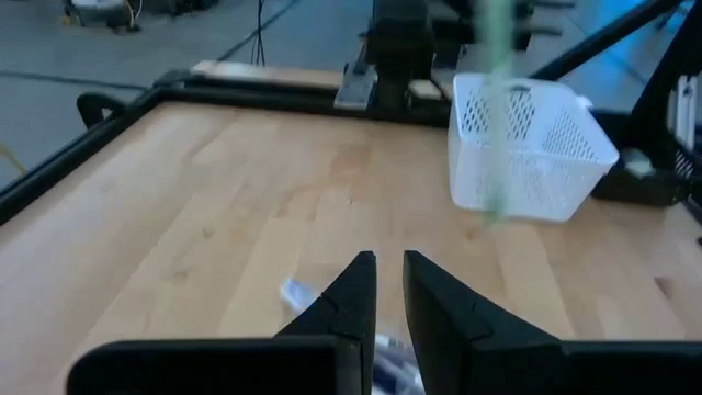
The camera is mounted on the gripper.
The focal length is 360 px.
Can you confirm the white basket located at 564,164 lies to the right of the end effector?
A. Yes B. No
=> A
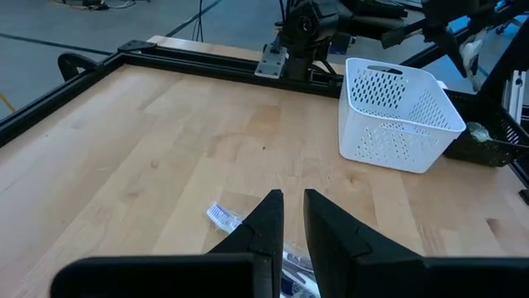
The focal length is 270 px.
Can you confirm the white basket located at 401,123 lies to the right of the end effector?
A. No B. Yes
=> B
